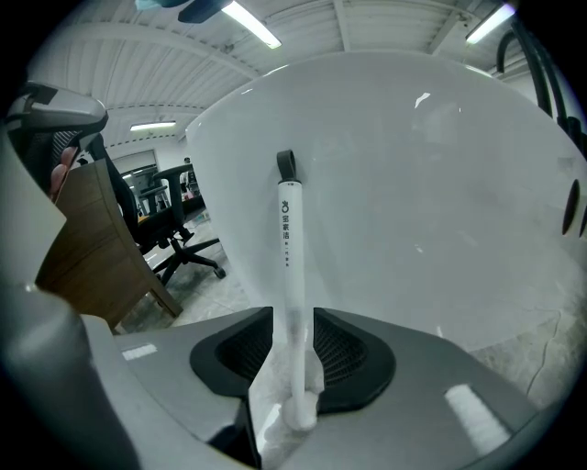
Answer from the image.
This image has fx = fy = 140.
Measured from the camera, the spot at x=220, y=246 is 1.057 m away.
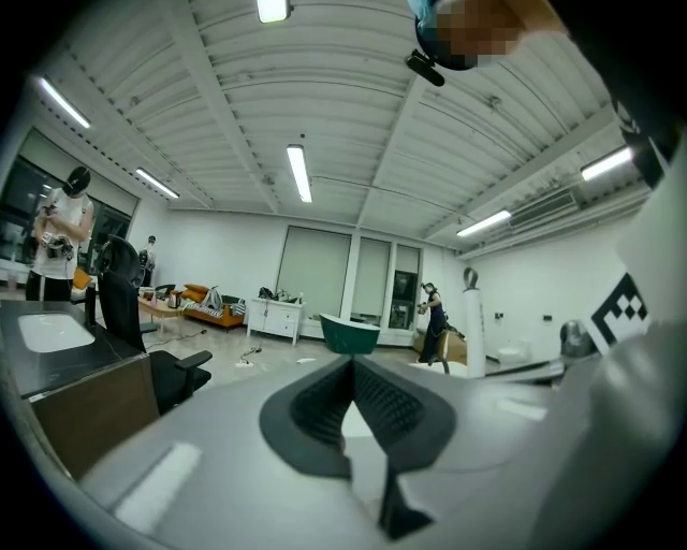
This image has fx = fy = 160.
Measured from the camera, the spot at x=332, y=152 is 1.759 m away.
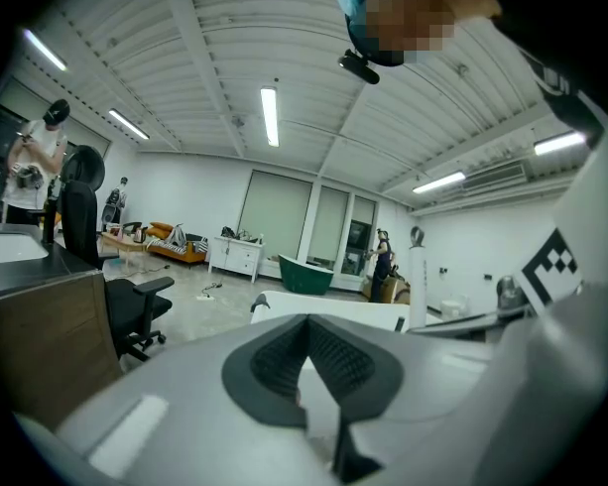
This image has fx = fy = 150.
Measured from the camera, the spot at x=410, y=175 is 2.430 m away.
